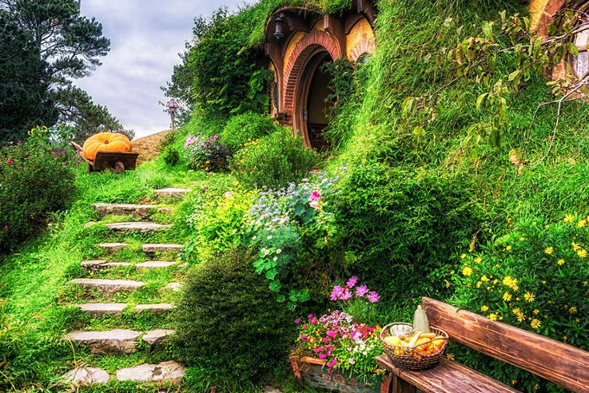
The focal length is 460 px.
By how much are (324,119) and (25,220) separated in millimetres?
6375

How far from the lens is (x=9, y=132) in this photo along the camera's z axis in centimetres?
1334

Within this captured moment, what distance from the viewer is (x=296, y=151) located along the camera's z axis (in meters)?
7.22

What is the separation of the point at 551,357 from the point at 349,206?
7.58 ft

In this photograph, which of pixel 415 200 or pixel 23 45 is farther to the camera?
pixel 23 45

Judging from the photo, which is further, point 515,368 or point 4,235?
point 4,235

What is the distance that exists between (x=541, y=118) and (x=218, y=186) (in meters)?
4.60

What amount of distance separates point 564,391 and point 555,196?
1.85 metres

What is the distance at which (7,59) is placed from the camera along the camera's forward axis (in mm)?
13242

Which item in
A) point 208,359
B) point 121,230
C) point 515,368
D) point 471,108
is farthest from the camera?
point 121,230

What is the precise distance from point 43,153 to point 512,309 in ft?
25.8

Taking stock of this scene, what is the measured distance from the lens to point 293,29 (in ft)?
32.9

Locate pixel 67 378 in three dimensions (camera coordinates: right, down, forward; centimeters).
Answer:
(-158, 128, 342)

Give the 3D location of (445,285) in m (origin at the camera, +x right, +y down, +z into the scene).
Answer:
(1.34, 0.78, 3.98)

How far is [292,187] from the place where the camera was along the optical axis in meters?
5.05

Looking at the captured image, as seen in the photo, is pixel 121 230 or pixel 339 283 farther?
pixel 121 230

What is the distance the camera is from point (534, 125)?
15.6 ft

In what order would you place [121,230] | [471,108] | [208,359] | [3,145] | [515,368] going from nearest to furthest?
[515,368] < [208,359] < [471,108] < [121,230] < [3,145]

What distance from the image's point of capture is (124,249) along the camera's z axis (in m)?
6.30

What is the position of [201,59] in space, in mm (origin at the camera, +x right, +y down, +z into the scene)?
(-2290, -3463, 12021)

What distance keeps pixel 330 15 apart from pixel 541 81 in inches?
162

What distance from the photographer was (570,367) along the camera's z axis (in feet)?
7.52

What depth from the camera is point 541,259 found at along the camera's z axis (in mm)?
2784
